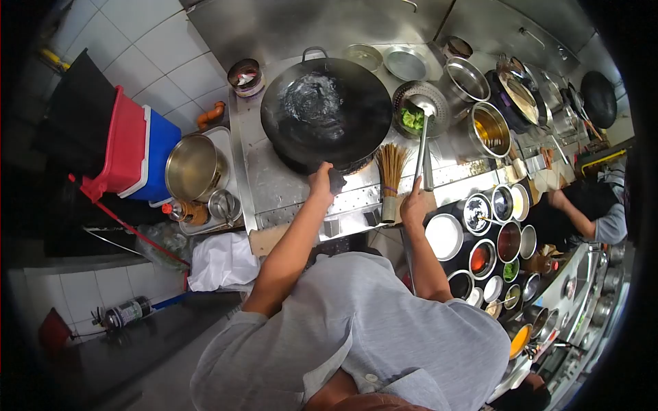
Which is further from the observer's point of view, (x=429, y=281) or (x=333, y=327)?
(x=429, y=281)

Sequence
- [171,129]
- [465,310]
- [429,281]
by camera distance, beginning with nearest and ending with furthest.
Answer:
1. [465,310]
2. [429,281]
3. [171,129]

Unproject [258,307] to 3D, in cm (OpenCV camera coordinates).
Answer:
(-11.3, 20.4, 33.4)

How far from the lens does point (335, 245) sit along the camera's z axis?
4.476 ft

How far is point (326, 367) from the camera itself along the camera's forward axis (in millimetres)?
152

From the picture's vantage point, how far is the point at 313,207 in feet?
1.673

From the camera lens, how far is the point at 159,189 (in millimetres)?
765

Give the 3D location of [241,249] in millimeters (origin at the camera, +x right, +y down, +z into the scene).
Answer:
(-482, 332, 1202)

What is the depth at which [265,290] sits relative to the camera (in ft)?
1.235

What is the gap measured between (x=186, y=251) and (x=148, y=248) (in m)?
0.298

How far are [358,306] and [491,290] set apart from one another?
815mm

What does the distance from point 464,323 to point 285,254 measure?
14.57 inches

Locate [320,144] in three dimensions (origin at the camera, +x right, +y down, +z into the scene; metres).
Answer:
(0.003, -0.179, 0.735)

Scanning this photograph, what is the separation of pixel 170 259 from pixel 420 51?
81.43 inches

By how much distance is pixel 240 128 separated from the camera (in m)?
0.830

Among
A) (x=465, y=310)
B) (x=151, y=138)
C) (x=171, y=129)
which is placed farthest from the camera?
(x=171, y=129)

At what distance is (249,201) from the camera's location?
2.594ft

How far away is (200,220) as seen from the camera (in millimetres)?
738

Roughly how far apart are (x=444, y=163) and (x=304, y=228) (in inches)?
25.93

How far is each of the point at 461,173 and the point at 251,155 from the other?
893mm

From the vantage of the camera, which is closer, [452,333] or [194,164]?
[452,333]

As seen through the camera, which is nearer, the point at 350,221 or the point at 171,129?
the point at 350,221

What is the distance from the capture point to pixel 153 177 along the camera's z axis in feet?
2.355
